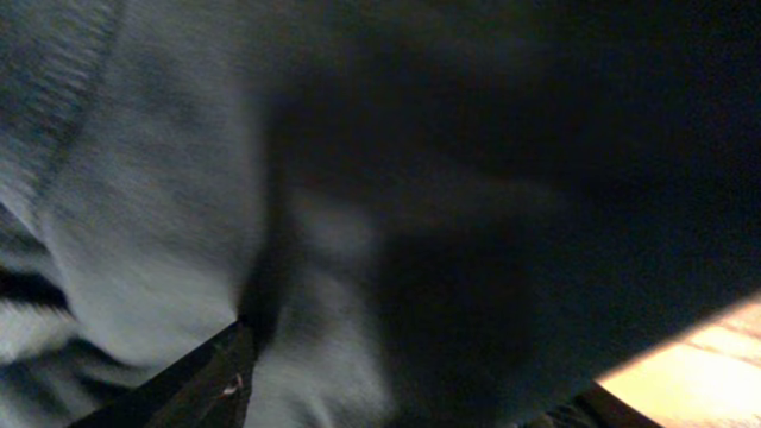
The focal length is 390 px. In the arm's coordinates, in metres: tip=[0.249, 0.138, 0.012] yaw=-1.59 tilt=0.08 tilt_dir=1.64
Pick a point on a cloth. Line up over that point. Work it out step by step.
Cloth: pixel (477, 192)
Where the gripper would land: (377, 346)
Offset right in the image: about 0.021 m
Offset up in the image: about 0.040 m
Image right, in the arm's axes = (cos(yaw), sin(yaw)) = (cos(-1.59), sin(-1.59)) = (-0.019, -1.000)
Image up, in the arm's axes = (-sin(yaw), cos(yaw)) = (1.000, -0.019)
Move = offset right * image right + offset up * image up = 0.021 * (-0.019, -1.000) + 0.040 * (1.000, -0.019) = (0.040, -0.022) m
Goal = tip + move = (0.249, 0.138) + (0.040, -0.022) = (0.289, 0.116) m
Distance to move = sqrt(0.040^2 + (-0.022)^2) = 0.046 m
Lined up to begin with (within 0.02 m)? 0.046 >= 0.02, so no
